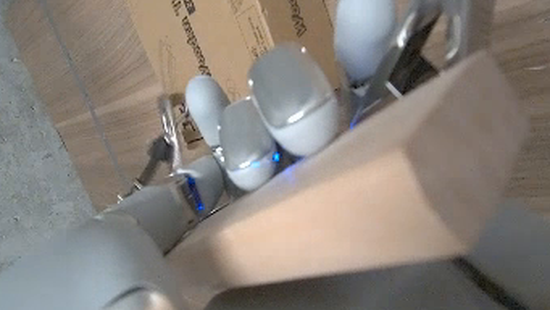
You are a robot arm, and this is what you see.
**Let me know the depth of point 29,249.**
71.8 centimeters

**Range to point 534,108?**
21.0 centimeters

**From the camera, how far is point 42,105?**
75.1 centimeters

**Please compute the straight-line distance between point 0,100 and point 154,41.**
59.6 centimeters

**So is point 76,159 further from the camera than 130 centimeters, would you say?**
Nope

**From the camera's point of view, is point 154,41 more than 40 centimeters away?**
Nope

